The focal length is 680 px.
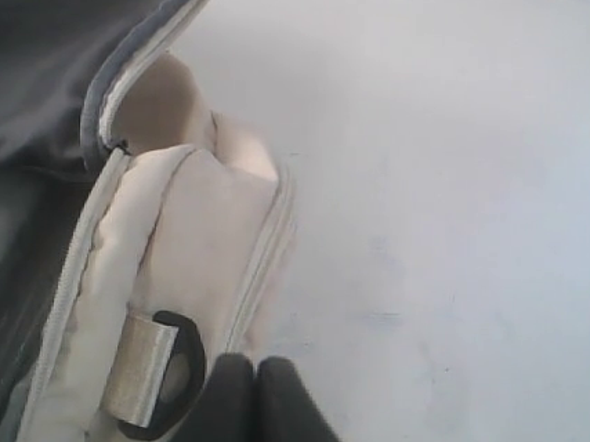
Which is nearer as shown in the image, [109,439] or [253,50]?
[109,439]

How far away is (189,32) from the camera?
54.3cm

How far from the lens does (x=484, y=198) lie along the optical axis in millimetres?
538

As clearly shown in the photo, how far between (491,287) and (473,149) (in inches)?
4.66

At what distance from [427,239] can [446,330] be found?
69 mm

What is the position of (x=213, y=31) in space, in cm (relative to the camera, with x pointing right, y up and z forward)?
(-6.6, 15.4, 55.0)

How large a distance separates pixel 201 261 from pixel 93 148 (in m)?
0.072

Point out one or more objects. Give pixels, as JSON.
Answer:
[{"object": "black strap ring", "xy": [167, 388]}]

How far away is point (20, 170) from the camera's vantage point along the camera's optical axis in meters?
0.365

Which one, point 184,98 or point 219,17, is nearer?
point 184,98

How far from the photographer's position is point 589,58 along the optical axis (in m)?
0.636

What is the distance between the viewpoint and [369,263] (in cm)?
48.9

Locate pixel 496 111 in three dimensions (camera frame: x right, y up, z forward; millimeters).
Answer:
(167, 91, 582)

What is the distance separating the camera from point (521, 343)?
0.490m

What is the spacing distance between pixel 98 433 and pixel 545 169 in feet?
1.415

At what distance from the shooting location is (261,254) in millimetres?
296

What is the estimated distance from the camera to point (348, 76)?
0.561 metres

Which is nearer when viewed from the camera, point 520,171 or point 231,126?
point 231,126
